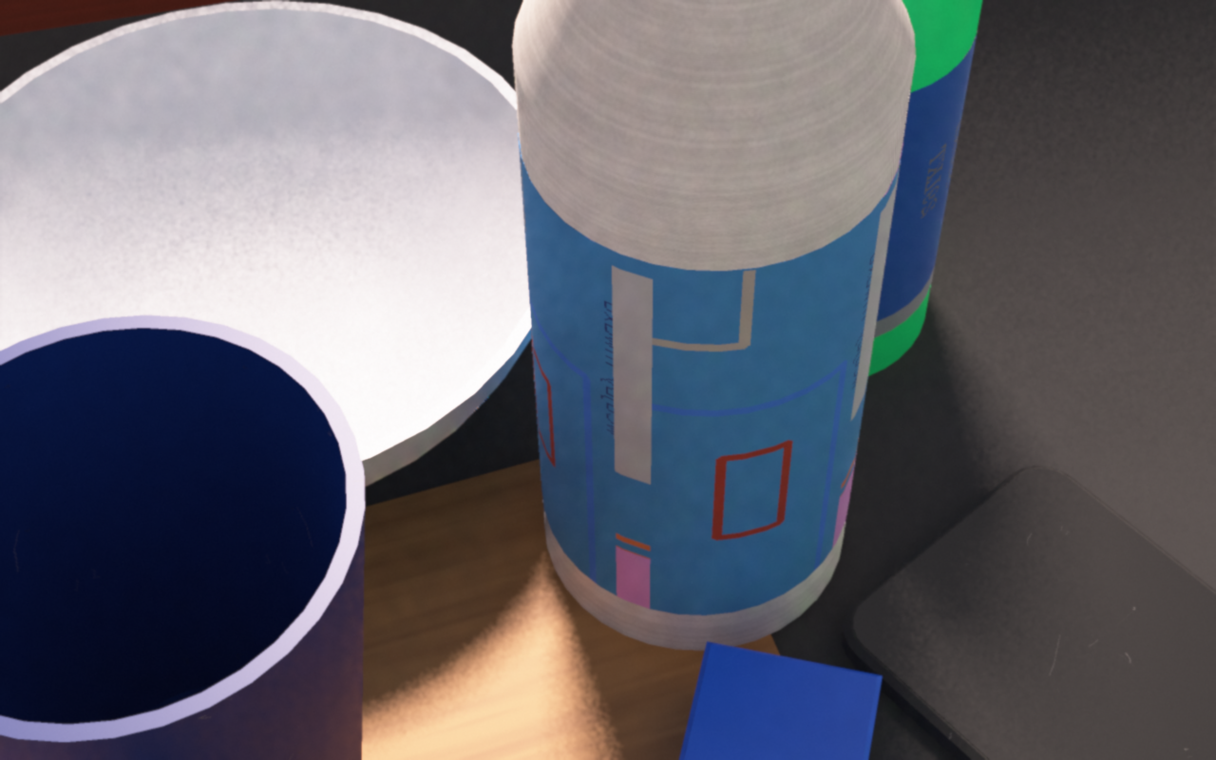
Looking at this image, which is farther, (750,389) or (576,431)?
(576,431)

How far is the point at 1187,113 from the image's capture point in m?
0.538

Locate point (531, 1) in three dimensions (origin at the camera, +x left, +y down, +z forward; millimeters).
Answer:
(13, -65, 333)

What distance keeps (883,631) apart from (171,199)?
21.5 cm

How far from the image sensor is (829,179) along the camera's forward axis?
12.62 inches

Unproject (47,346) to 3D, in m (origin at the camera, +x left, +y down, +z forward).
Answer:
(0.100, -0.006, 0.345)

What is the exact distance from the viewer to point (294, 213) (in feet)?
1.662

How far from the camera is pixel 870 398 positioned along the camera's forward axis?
478 mm

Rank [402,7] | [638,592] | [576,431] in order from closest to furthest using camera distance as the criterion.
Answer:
[576,431] < [638,592] < [402,7]

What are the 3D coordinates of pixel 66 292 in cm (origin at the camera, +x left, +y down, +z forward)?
(13.5, -2.2, 48.3)

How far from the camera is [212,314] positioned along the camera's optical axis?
1.600ft

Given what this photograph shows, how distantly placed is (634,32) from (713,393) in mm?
78

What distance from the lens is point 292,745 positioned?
332mm

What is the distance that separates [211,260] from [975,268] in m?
0.198

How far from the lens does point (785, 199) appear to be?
31.9cm

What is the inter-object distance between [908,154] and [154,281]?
0.197 meters

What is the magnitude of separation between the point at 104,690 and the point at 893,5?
21.4 centimetres

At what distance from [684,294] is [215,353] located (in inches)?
3.37

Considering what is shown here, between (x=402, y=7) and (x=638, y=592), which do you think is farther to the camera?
(x=402, y=7)

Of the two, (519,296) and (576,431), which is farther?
(519,296)

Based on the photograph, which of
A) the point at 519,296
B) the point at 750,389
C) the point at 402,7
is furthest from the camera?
the point at 402,7

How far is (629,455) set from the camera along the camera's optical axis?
1.242ft

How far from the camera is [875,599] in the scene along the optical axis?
0.432 m
